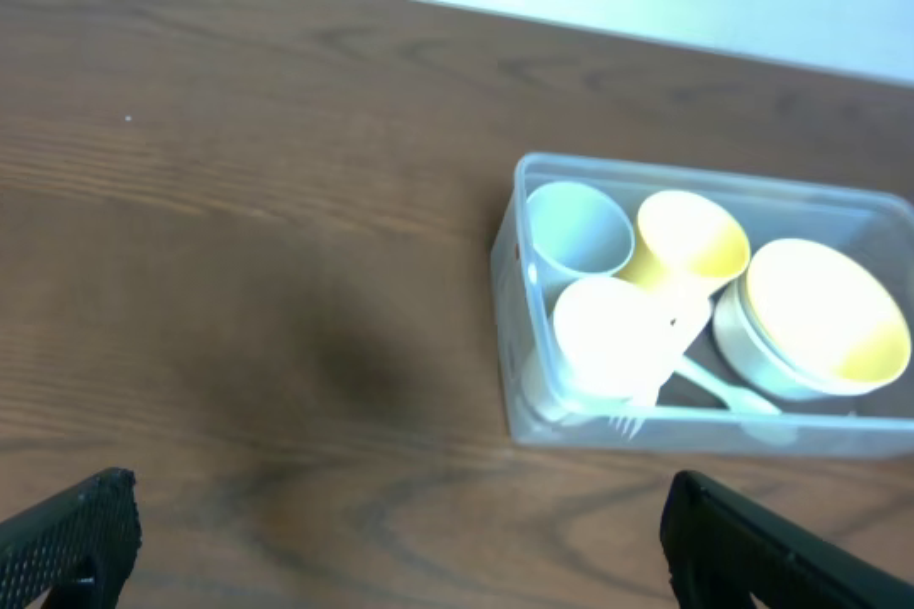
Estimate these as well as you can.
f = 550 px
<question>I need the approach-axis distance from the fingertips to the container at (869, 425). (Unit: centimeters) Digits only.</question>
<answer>18.5</answer>
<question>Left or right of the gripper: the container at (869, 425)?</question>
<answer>right</answer>
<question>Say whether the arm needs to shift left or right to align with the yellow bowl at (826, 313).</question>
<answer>right</answer>
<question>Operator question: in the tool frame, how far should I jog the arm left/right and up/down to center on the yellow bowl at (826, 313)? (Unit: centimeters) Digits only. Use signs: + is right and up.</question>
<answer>(31.8, -11.0)</answer>
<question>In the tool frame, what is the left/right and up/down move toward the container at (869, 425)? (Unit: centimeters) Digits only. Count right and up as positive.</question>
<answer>(27.4, -12.9)</answer>
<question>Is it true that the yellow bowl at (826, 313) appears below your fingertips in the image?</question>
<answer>no</answer>
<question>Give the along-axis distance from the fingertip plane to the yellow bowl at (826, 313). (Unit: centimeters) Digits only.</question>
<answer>29.3</answer>
